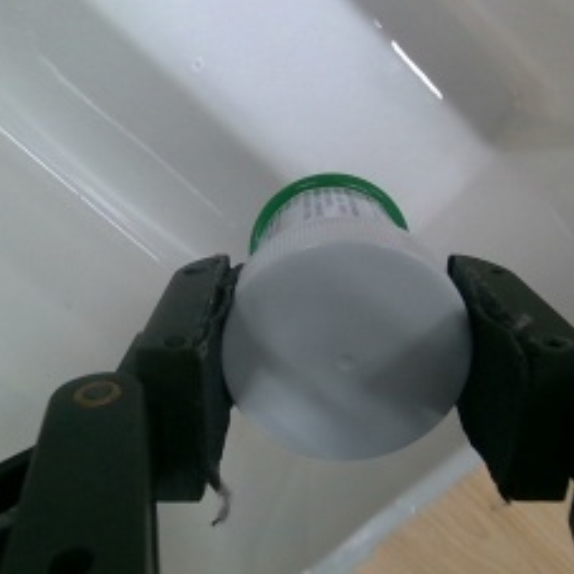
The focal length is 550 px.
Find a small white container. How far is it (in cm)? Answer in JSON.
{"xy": [340, 352], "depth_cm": 8.5}
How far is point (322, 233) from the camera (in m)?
0.083
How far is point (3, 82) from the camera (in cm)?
22.1
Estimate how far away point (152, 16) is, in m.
0.208
